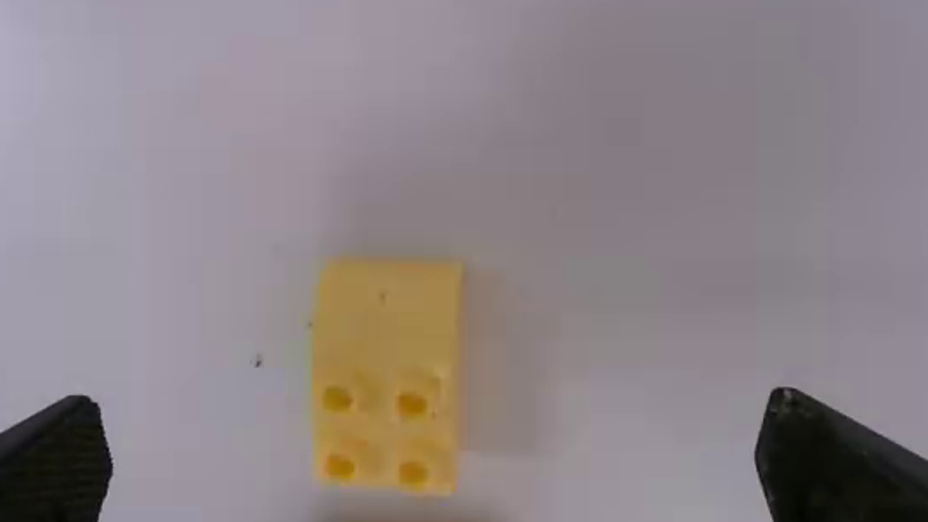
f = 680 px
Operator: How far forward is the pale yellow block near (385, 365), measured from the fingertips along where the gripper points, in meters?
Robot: 0.036 meters.
